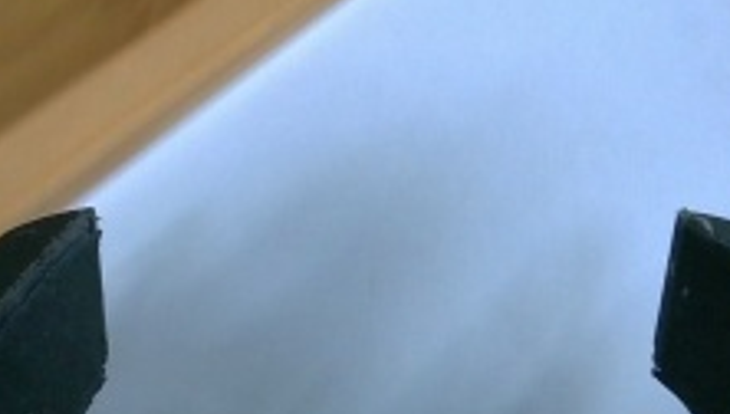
* **camera-to-surface at (511,41) distance (cm):** 18.2
* **depth of the surface at (521,211) (cm):** 15.8
* **the surface at (511,41) to the surface at (550,300) straight line (cm):** 6.9
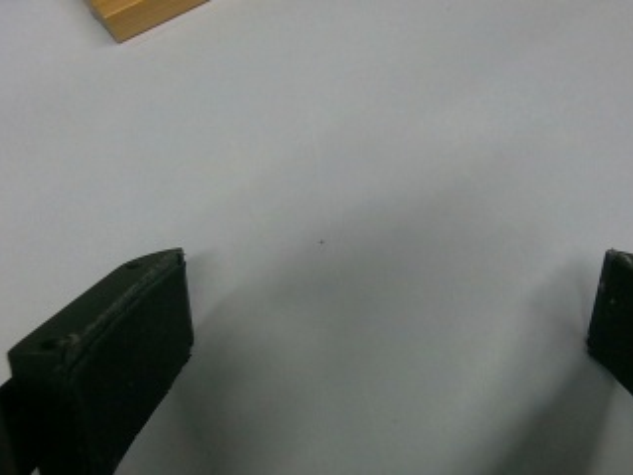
* **camera-to-surface at (361,347) distance (cm):** 10.1
* **depth of the surface at (546,119) (cm):** 12.4
* **the surface at (361,347) to the surface at (546,119) straight line (cm):** 8.9
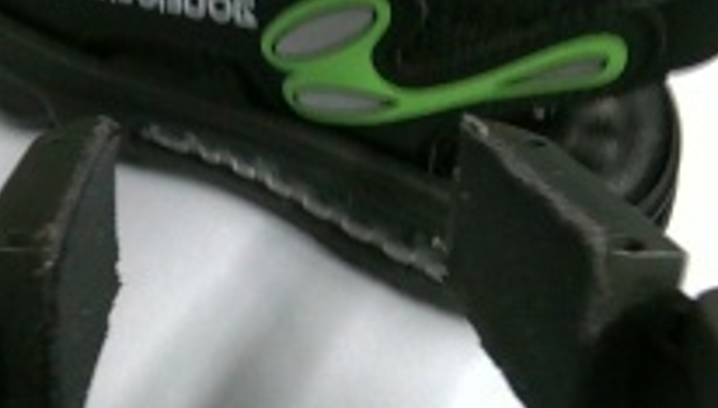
* **camera-to-surface at (273,378) distance (cm):** 15.2
* **depth of the surface at (468,238) (cm):** 10.0
* **the surface at (426,353) to the surface at (50,169) straight line (cm):** 10.3
